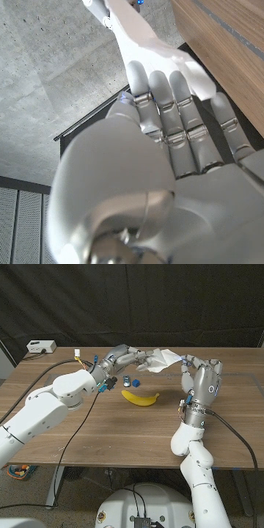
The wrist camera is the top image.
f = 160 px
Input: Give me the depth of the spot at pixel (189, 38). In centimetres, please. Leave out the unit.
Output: 73.6
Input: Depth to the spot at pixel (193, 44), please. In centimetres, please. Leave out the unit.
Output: 72.6
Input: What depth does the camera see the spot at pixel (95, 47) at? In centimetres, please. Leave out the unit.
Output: 86.6
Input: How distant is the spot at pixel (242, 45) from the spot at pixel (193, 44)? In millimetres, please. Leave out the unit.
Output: 386
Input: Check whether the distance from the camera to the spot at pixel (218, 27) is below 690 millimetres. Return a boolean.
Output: True
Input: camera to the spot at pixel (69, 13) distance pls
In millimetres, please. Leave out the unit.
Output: 754
